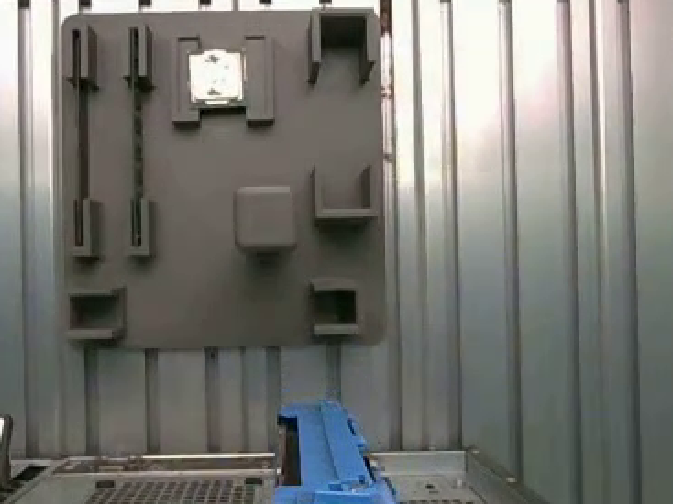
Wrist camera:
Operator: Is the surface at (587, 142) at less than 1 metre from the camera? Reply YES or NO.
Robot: YES.
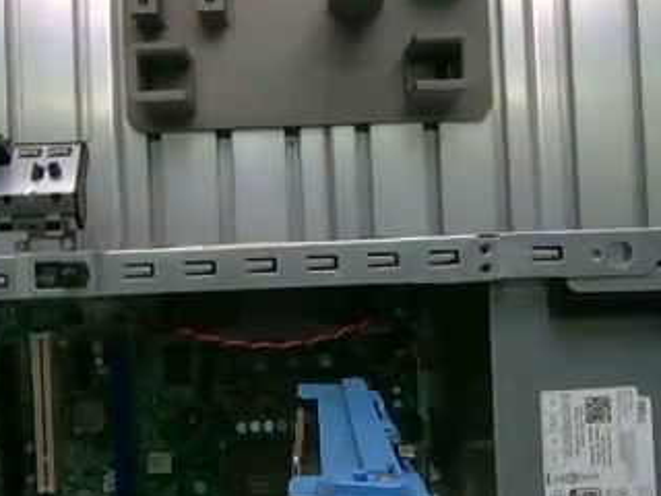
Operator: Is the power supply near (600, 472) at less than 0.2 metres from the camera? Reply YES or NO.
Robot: NO.
